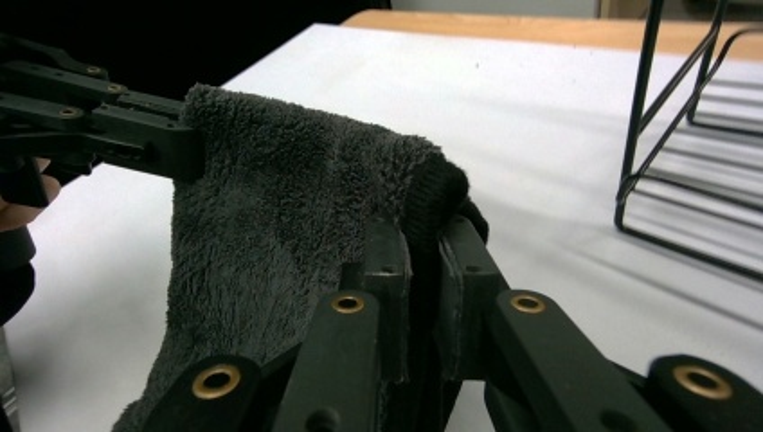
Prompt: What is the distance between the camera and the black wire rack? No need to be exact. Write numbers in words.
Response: twenty-two centimetres

